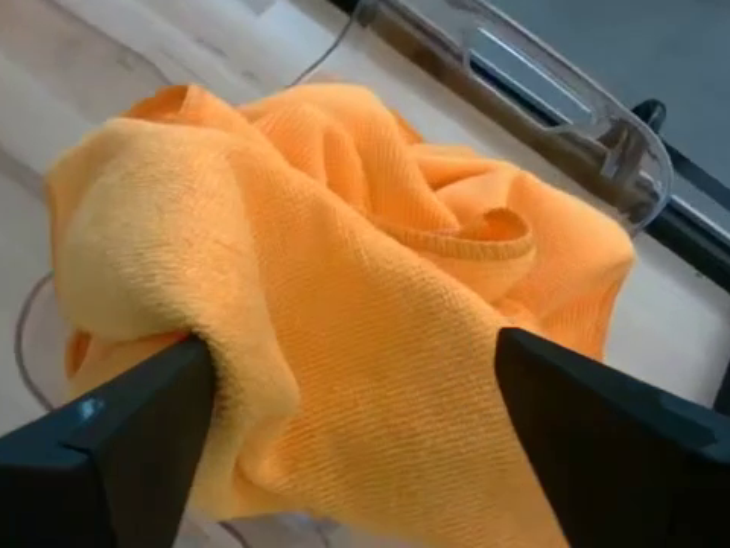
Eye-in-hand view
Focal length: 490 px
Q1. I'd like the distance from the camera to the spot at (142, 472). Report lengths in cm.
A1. 6.6 centimeters

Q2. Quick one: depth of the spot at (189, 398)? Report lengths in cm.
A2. 8.3 centimeters

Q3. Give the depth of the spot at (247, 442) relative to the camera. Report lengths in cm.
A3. 11.2 centimeters

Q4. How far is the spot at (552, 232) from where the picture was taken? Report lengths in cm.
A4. 19.7 centimeters

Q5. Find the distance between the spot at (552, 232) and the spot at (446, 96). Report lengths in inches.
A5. 7.5 inches

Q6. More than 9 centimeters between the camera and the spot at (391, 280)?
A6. Yep

